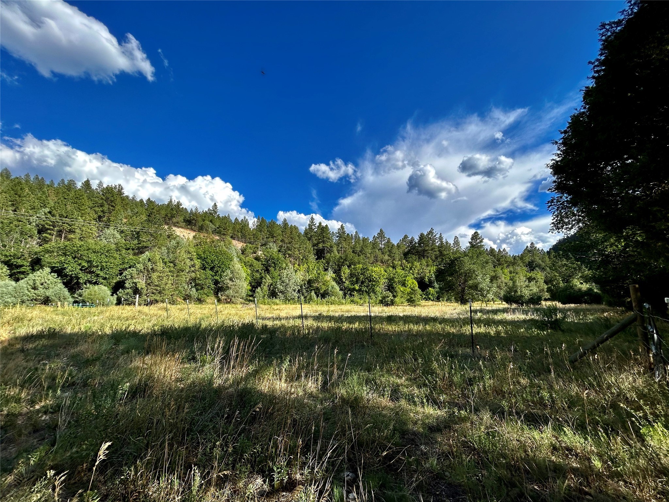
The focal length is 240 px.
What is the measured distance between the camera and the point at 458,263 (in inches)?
1869

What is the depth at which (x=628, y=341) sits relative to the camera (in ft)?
21.7

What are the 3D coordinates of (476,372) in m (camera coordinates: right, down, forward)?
(3.12, 2.67, 5.29)

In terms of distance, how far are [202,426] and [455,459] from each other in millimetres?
3117

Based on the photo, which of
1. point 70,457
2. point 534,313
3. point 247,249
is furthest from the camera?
point 247,249

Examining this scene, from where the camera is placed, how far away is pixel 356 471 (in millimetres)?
2730

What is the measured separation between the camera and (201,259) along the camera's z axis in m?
54.3

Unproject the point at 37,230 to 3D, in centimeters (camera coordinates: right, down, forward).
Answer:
(-5432, -367, 4394)

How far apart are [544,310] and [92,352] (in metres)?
19.0

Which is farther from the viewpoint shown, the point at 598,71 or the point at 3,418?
the point at 598,71

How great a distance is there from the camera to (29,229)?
4088 centimetres

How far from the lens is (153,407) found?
3.16m

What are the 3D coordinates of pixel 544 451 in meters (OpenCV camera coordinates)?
(2.42, 2.32, 2.78)

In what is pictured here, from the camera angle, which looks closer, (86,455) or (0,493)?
(0,493)

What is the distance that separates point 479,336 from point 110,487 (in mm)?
10877

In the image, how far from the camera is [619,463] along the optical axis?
8.18ft

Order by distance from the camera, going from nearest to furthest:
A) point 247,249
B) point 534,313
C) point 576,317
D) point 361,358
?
point 361,358
point 576,317
point 534,313
point 247,249

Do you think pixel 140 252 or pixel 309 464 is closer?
pixel 309 464

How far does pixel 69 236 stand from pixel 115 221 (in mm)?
13227

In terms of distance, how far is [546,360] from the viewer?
5.75m

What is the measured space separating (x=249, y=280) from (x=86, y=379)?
56.4 m

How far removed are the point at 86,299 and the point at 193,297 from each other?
2037 cm

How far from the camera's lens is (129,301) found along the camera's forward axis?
38469 millimetres
